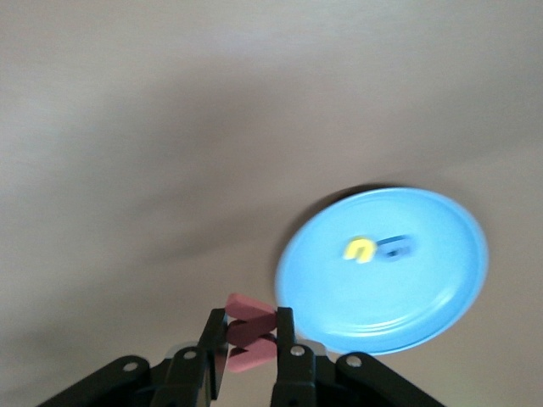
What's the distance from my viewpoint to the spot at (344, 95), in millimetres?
265
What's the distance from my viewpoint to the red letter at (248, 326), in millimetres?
146
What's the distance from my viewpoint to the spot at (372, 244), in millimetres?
316
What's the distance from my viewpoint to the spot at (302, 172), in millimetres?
293
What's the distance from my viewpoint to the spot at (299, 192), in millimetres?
301
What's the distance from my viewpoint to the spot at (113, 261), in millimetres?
332
